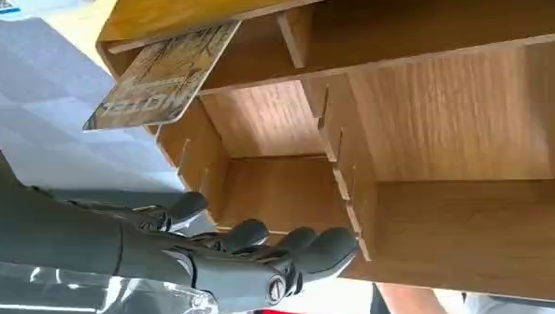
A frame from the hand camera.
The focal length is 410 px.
How much farther point (460, 107) is than point (420, 45) from the camera: 6.0 centimeters.
Seen from the camera, point (217, 185) lies at a depth of 27.6 centimeters.
Seen from the camera, point (256, 149) lies at a depth of 27.9 centimeters.
The real-world distance between point (533, 153) and point (217, 185) is approximately 18.4 centimeters.
From the lens, point (8, 49) is about 180.1 centimeters away.
